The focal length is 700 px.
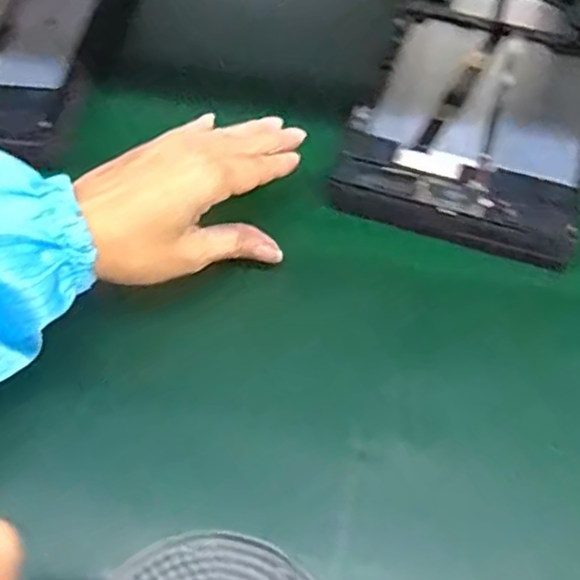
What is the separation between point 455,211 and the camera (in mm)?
415

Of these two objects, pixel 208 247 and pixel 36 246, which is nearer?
pixel 36 246

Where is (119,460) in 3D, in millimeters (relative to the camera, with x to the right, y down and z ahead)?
(-94, 93, 391)

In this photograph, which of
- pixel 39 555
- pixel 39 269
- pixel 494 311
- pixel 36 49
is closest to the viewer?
pixel 39 269

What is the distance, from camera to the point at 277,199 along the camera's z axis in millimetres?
427

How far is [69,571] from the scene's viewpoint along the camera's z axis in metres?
0.37

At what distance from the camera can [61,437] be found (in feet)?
1.25

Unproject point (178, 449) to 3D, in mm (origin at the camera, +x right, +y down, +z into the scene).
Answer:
(-62, 89, 398)

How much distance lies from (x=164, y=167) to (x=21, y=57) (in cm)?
20.6

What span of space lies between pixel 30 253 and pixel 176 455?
145mm

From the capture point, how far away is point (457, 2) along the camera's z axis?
0.53 meters

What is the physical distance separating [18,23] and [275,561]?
0.41 meters

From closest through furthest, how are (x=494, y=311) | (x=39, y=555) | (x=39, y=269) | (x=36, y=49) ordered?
(x=39, y=269), (x=39, y=555), (x=494, y=311), (x=36, y=49)

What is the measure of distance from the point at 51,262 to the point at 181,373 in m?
0.11

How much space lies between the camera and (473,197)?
0.42m

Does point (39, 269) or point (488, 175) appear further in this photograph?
point (488, 175)

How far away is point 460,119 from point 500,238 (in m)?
0.09

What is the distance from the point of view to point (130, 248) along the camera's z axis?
0.35 meters

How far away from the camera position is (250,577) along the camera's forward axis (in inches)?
12.54

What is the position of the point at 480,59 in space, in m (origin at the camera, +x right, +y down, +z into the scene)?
(0.135, -0.164, 0.492)

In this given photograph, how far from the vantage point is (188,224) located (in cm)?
35.9

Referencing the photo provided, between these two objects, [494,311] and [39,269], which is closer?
[39,269]

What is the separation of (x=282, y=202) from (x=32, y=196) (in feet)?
0.49
